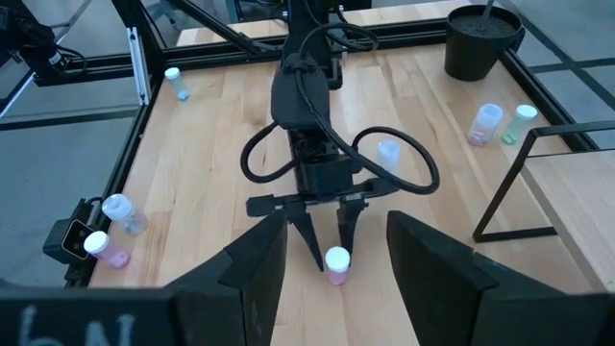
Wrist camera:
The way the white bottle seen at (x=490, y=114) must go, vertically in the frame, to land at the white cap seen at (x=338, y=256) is down.
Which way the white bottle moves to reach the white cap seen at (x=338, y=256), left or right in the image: left.
